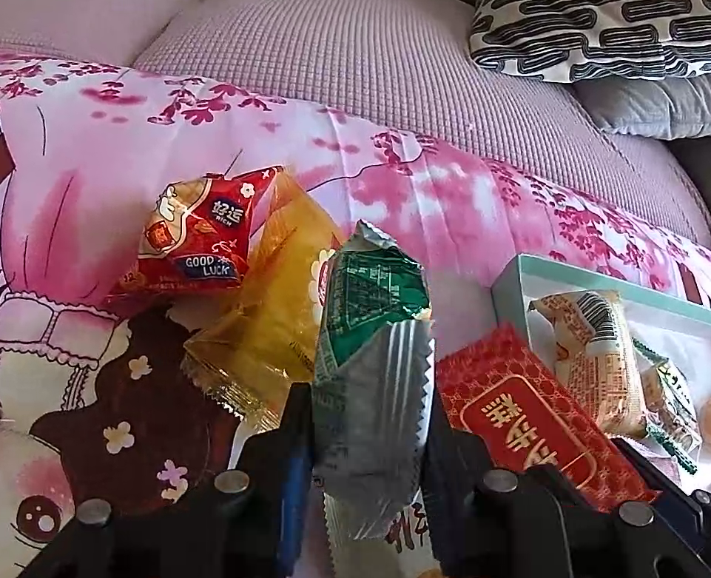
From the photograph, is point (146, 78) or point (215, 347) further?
point (146, 78)

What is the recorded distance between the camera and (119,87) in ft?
0.896

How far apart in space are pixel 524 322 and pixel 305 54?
30.9 cm

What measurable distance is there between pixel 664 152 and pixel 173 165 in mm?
604

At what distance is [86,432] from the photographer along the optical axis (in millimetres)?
147

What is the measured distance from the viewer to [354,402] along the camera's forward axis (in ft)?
0.320

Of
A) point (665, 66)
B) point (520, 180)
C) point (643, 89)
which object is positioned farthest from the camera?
point (643, 89)

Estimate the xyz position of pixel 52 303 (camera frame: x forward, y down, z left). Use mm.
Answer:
(169, 7, 134)

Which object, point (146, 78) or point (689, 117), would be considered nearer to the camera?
point (146, 78)

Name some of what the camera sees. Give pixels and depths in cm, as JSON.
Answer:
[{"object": "red packet", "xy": [524, 431], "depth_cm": 16.2}, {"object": "tray", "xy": [517, 275], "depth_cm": 22.9}, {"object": "yellow bread pack", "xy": [273, 334], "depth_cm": 14.9}, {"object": "pink cartoon blanket", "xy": [81, 186], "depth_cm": 20.7}]

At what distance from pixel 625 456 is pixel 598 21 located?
18.39 inches

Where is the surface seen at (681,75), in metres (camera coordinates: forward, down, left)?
(0.398, -0.255, -0.392)

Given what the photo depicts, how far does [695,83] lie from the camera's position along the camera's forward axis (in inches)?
16.88

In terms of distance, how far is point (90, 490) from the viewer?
0.135 m

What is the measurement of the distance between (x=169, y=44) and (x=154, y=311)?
314 mm

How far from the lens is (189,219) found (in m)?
0.174

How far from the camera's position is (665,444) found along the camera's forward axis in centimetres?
19.9

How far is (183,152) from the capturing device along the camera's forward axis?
0.819 ft
